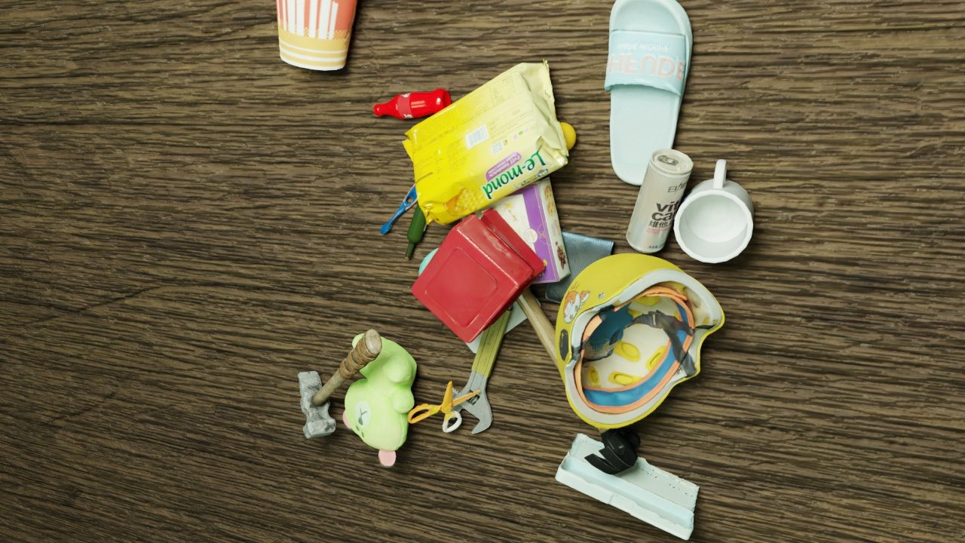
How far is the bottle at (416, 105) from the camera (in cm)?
102.2
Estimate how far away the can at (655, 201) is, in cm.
90.1
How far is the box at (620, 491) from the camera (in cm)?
101.1
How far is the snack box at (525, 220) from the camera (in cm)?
100.4
